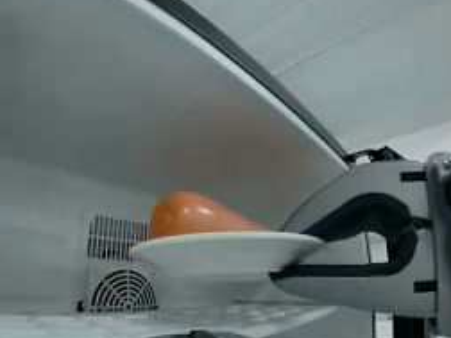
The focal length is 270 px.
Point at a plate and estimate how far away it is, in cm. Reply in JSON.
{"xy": [229, 254], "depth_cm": 14.5}
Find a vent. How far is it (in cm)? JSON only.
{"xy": [122, 292], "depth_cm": 28.0}
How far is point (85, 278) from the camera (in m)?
0.258
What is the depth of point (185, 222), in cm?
15.9
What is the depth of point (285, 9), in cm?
161.4
